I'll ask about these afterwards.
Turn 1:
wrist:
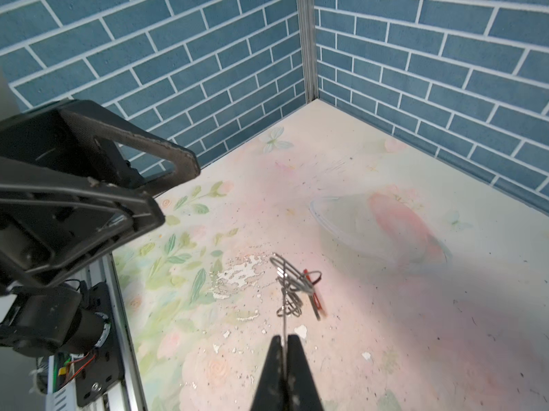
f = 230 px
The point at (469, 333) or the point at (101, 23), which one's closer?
The point at (469, 333).
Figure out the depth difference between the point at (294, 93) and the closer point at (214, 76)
~16.6 centimetres.
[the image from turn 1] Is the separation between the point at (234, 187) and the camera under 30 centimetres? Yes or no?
No.
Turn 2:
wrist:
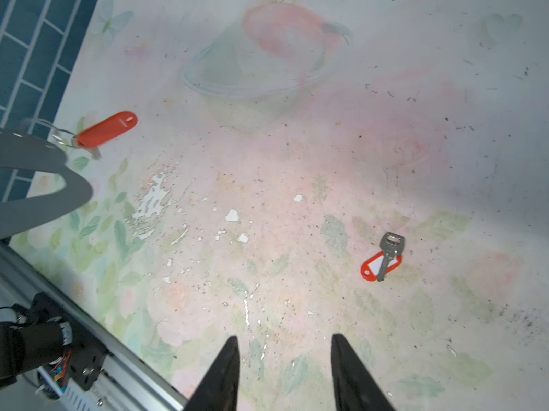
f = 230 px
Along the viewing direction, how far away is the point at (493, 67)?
~25.5 centimetres.
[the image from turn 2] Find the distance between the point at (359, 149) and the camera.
~29.1 centimetres.
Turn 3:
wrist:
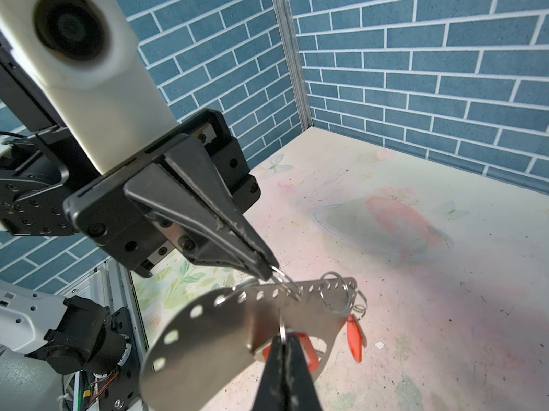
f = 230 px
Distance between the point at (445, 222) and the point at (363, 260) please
~17.0 centimetres.
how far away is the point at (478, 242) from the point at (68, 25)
~52.7 centimetres.
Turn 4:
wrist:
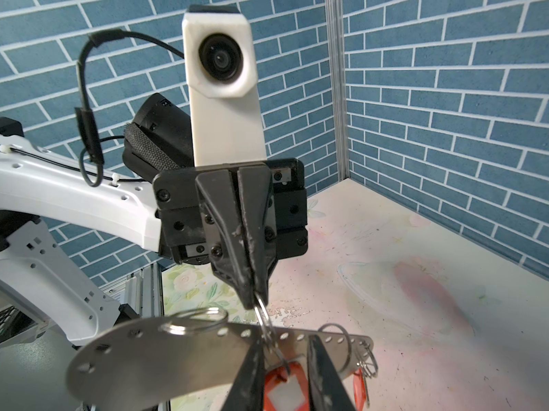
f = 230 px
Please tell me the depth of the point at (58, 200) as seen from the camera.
~22.8 centimetres.
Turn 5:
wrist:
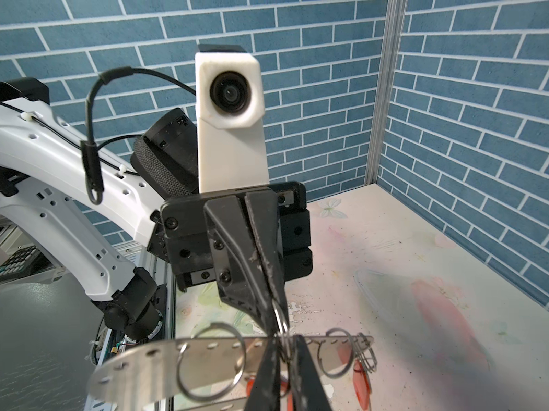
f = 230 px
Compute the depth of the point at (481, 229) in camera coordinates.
~54.3 centimetres.
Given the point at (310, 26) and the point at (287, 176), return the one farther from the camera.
The point at (287, 176).
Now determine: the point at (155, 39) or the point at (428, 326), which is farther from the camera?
The point at (155, 39).
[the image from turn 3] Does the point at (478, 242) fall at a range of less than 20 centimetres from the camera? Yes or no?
No.
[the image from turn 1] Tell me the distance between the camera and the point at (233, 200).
~56.6 centimetres.
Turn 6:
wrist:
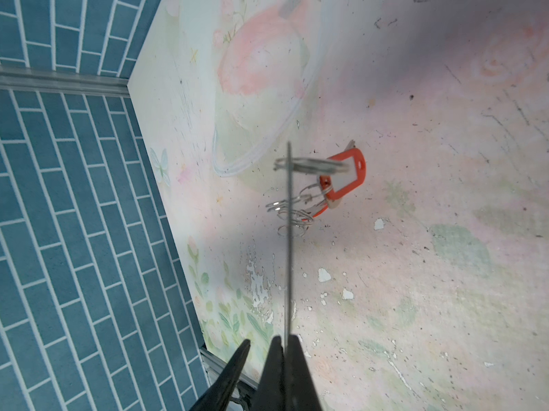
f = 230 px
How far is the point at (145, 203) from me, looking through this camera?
~66.1 centimetres.
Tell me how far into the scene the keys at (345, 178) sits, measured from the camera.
~23.9 centimetres.
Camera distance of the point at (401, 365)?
~23.8 centimetres.
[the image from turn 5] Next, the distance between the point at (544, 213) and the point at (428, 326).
~30.2 centimetres.
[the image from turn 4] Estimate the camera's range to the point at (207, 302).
~56.6 centimetres.
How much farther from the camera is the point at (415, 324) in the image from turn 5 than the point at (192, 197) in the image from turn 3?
33.1 centimetres.
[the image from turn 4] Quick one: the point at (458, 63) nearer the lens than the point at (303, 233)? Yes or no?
No.
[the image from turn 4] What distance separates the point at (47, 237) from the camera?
~31.0 centimetres.
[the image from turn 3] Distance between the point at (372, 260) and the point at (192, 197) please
~39.6 centimetres.
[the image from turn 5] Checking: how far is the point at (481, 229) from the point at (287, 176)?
~53.9 centimetres.
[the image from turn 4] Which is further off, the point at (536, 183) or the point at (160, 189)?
The point at (536, 183).
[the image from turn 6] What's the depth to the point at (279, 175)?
~30.6 centimetres.
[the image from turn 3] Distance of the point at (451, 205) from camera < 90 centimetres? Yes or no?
Yes.
